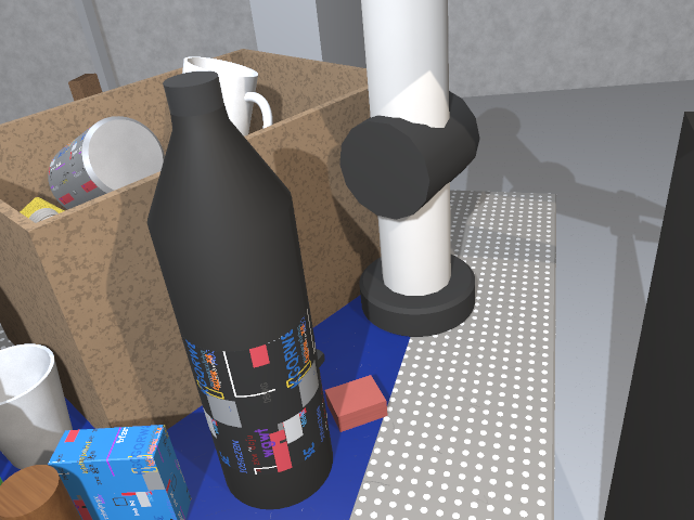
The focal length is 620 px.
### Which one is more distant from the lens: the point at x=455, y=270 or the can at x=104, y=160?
the point at x=455, y=270

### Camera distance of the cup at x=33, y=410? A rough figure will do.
49 centimetres

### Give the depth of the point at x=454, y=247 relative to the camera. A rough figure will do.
75 centimetres

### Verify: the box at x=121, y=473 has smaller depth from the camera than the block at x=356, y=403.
yep

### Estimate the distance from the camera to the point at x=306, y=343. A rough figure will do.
42 centimetres

